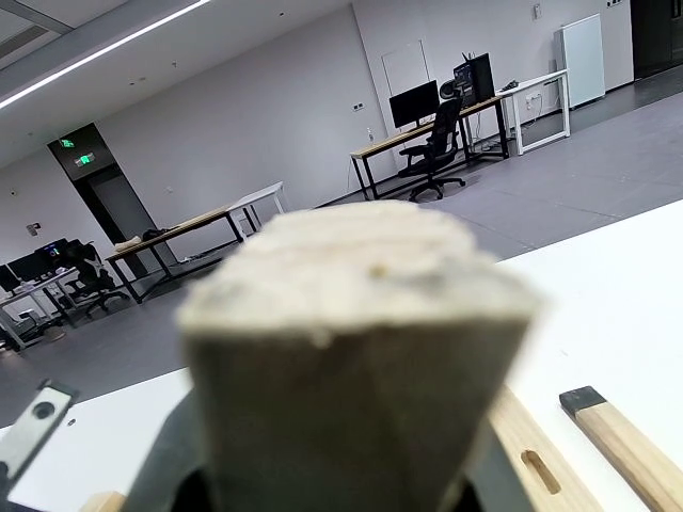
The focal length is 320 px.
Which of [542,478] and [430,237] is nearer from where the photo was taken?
[430,237]

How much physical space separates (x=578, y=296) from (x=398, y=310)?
1.188 feet

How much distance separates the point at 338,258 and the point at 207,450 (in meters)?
0.041

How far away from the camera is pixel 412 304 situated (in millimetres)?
51

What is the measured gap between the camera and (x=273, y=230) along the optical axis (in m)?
0.074

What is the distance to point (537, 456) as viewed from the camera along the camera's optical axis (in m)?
0.211

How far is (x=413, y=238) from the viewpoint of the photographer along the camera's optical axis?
2.62 inches

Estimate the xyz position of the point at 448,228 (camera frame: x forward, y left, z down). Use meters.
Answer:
(0.070, -0.024, -0.011)

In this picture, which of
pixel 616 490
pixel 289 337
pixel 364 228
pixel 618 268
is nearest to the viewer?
pixel 289 337

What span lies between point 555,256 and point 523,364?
18.0cm

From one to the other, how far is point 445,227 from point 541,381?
261 millimetres

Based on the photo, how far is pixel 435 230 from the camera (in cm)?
6.9

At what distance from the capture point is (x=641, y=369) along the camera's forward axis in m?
0.243

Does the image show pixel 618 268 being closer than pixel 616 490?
No

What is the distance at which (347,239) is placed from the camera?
6.9 cm

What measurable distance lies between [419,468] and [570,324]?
0.318 metres

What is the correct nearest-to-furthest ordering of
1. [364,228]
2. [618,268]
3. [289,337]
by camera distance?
[289,337] → [364,228] → [618,268]

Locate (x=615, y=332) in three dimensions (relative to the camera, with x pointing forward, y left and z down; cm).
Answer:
(27.8, -23.8, 4.6)

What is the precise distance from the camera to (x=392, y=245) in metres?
0.064

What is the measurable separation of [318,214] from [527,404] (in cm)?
25.8

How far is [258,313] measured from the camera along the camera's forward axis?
0.050 metres

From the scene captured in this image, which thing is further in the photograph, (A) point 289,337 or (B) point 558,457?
(B) point 558,457

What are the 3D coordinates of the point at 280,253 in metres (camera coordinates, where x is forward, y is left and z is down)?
(0.066, 0.012, -0.005)
